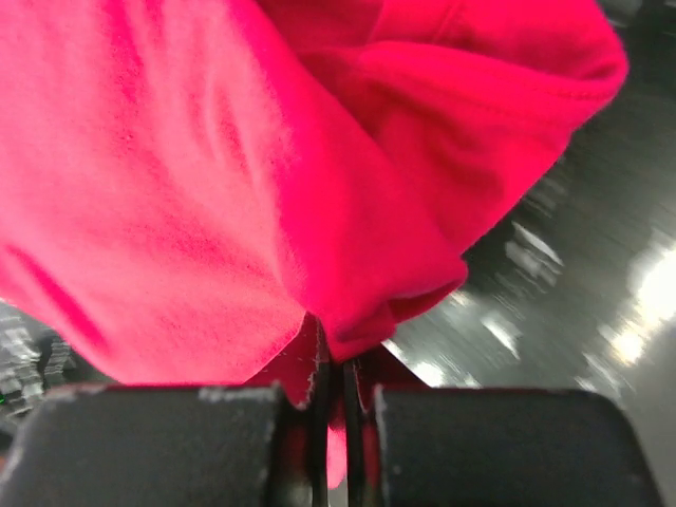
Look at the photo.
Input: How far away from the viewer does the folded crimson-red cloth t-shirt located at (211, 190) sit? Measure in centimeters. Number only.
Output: 14.4
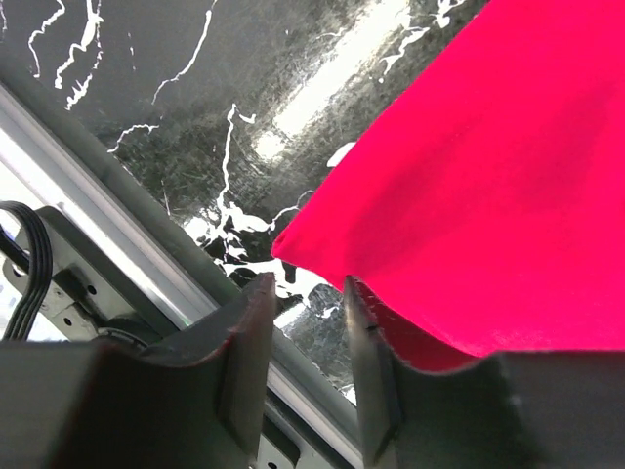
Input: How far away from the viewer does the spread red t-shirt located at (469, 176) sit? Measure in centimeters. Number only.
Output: 12.2
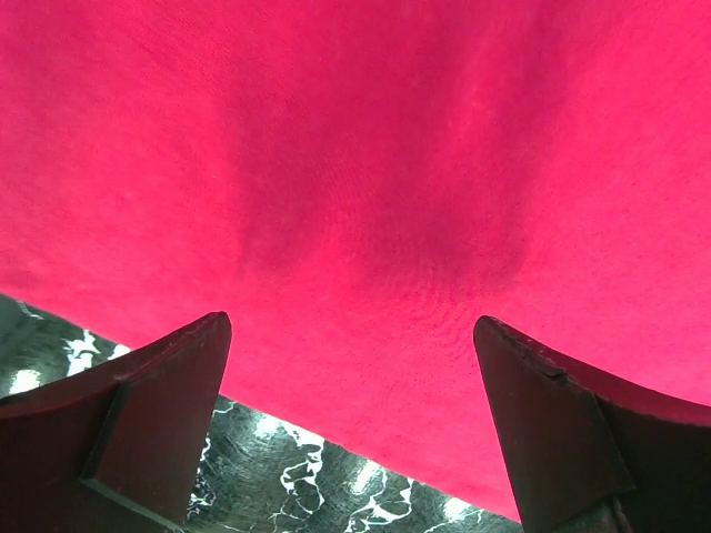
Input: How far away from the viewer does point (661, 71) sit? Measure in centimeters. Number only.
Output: 12.2
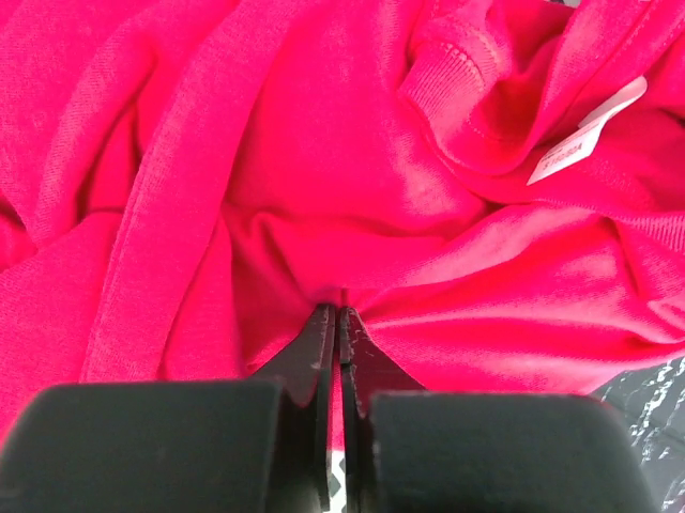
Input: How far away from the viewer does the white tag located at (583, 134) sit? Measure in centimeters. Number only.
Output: 12.3
